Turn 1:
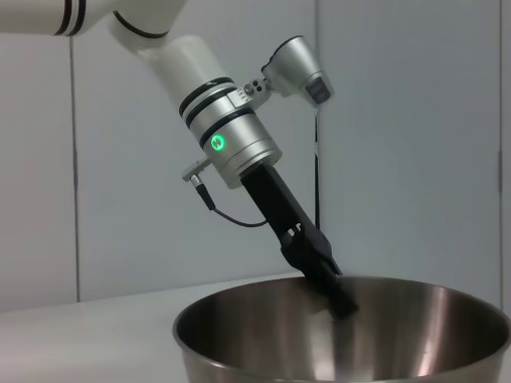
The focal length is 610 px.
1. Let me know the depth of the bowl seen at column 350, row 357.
50.4 cm
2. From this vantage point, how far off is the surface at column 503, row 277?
71.4 cm
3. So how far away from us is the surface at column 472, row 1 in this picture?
72.0 cm
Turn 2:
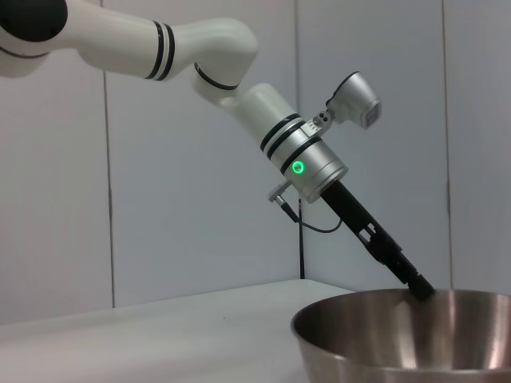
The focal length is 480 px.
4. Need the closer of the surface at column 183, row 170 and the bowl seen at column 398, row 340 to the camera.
the bowl seen at column 398, row 340
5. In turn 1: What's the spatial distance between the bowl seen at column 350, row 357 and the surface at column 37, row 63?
57.6 cm
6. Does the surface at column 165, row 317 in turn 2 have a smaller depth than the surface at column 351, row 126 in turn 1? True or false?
true
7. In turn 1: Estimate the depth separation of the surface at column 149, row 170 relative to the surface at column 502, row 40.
22.6 cm
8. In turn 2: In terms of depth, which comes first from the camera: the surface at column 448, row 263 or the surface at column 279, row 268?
the surface at column 448, row 263
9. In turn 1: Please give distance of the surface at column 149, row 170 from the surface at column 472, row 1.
49.9 cm
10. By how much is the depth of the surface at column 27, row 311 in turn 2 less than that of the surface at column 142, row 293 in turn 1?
12.7 cm
